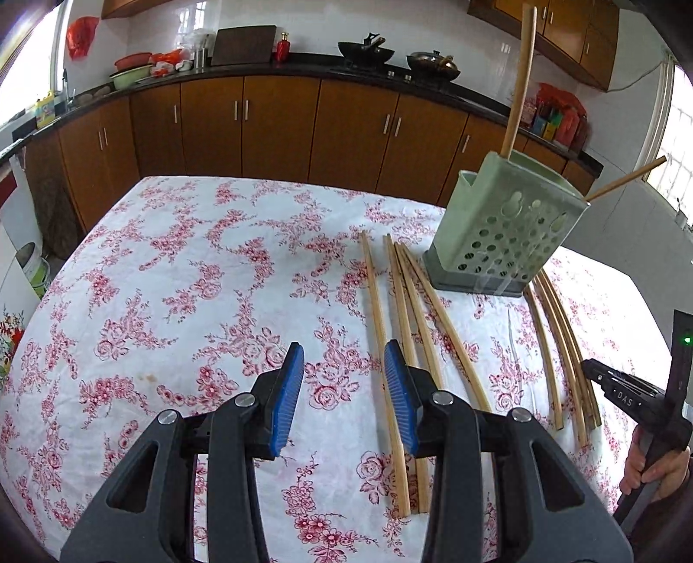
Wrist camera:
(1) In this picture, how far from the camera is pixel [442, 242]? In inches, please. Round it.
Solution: Around 10 inches
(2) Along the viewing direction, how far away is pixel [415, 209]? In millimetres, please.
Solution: Around 356 millimetres
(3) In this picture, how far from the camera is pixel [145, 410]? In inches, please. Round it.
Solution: Around 5 inches
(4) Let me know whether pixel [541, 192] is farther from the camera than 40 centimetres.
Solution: No
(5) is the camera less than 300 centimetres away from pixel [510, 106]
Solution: Yes
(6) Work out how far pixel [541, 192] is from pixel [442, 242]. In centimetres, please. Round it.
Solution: Around 11 centimetres
